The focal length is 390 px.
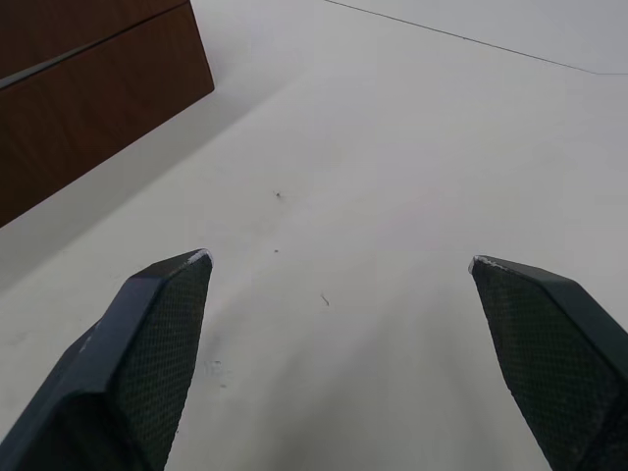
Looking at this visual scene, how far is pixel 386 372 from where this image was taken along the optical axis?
119 mm

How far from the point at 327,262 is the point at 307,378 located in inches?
1.77

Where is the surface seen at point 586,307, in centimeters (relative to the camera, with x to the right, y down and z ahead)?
(4.9, 1.3, 6.8)

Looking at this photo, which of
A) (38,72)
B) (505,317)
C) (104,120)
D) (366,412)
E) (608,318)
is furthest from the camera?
(104,120)

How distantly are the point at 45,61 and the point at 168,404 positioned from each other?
160 millimetres

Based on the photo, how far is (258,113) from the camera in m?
0.218

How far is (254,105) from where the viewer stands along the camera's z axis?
0.731 ft

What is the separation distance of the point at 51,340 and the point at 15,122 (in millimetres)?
95

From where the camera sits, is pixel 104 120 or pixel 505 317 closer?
pixel 505 317

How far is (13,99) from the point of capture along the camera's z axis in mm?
155

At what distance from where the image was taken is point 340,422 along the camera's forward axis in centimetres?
11.1

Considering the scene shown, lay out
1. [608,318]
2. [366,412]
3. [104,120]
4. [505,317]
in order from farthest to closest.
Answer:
[104,120] > [366,412] > [505,317] > [608,318]

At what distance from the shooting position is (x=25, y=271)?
0.156 meters

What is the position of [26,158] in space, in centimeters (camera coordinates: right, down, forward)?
(-13.0, -3.4, 17.0)

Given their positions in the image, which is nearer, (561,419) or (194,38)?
(561,419)

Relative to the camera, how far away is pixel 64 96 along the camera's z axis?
0.169 metres

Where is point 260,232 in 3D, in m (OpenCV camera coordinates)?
(-0.023, -0.001, 0.160)

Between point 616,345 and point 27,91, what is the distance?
210mm

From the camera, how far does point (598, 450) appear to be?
2.38 inches

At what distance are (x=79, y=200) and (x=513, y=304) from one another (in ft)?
0.616

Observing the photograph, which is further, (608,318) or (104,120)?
(104,120)

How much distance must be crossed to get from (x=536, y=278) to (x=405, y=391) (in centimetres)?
5.5

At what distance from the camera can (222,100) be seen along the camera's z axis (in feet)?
0.746
